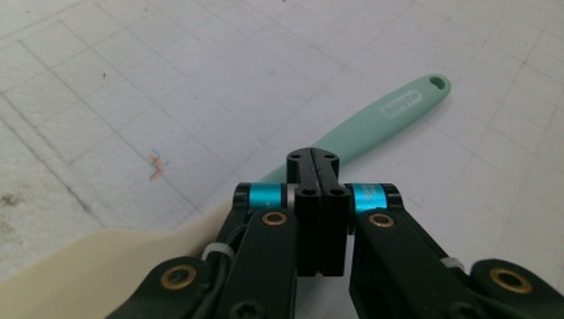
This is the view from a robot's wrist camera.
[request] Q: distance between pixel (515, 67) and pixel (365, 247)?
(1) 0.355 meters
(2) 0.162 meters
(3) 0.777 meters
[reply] 2
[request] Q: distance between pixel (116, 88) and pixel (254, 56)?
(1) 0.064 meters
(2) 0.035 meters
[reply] 1
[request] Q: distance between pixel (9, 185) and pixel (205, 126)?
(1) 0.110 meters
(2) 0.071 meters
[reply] 2
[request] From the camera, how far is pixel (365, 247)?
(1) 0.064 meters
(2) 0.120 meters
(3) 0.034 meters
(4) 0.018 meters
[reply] 1
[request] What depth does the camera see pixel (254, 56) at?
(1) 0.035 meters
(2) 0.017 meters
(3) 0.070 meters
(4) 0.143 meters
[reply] 4
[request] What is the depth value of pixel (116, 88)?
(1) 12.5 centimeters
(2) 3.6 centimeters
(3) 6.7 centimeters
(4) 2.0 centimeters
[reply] 1
